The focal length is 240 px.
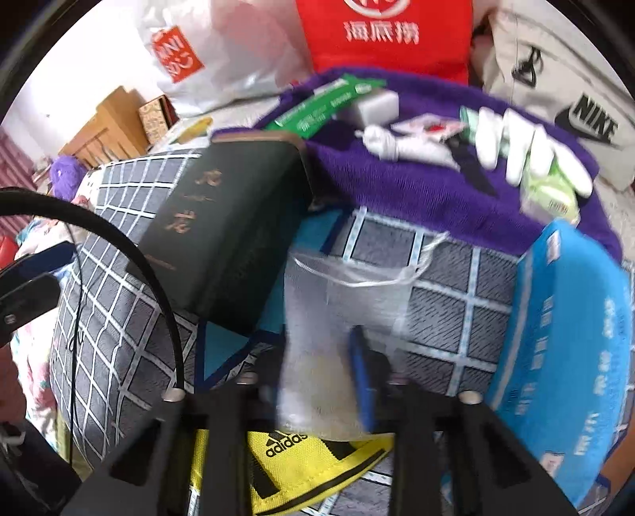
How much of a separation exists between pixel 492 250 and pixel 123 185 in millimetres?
457

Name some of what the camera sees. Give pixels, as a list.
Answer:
- translucent white drawstring mesh pouch [337, 302]

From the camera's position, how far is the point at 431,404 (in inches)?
2.55

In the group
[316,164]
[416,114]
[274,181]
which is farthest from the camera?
[416,114]

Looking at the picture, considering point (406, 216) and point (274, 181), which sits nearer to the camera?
point (274, 181)

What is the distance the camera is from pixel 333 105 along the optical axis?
0.186 metres

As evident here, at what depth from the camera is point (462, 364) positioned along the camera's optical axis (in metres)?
0.117

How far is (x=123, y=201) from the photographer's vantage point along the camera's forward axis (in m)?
0.253

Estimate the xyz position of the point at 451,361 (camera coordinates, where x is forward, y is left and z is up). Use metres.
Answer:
(0.120, -0.074, -0.052)

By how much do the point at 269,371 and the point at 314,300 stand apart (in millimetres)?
63

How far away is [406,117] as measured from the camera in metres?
0.216

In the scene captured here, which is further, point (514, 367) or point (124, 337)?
point (124, 337)

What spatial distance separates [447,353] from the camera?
0.400 feet

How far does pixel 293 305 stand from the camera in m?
0.139

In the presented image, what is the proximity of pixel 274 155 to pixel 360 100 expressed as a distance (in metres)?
0.131

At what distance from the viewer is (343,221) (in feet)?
0.556

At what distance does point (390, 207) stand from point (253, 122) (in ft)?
0.773

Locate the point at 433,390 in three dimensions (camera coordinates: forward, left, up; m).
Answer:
(0.115, -0.062, -0.067)
